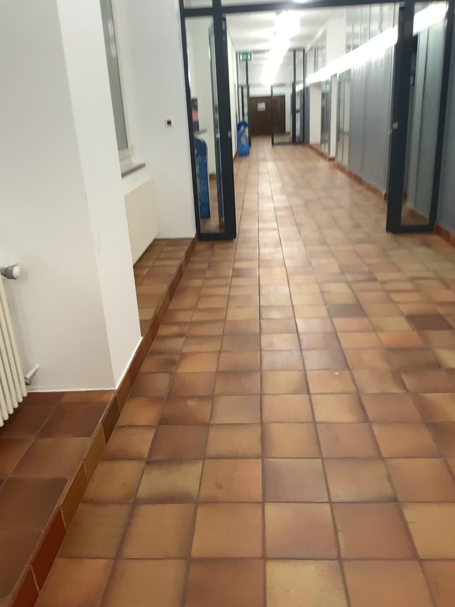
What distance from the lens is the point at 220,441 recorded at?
2.22 m

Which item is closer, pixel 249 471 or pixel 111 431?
pixel 249 471

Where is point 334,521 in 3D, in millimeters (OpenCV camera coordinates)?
(375, 783, 1747)

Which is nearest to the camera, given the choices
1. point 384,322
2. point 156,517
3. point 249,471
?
point 156,517

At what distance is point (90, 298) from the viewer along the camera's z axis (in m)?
2.33

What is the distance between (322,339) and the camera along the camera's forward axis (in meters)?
3.09

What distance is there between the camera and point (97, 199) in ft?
7.43

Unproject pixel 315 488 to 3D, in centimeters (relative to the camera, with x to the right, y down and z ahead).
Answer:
(34, 73, 190)

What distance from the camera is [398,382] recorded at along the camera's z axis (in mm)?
2568

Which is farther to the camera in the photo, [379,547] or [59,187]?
[59,187]

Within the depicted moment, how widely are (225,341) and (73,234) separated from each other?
1279mm

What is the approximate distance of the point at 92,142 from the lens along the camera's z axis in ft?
7.33

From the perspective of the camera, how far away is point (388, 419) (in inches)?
89.5

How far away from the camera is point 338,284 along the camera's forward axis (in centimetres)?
398

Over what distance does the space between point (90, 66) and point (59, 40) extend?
24cm

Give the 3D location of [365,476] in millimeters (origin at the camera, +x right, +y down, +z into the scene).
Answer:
(536, 696, 1942)

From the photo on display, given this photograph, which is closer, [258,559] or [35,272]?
[258,559]

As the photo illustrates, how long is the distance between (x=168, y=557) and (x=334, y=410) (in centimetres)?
106

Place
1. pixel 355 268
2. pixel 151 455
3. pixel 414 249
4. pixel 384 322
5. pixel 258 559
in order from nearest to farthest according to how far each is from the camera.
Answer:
pixel 258 559 < pixel 151 455 < pixel 384 322 < pixel 355 268 < pixel 414 249

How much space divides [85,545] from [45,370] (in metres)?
1.01

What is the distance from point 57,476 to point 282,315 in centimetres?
199

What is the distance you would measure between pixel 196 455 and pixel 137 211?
2799 millimetres

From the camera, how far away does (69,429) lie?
2.15 metres
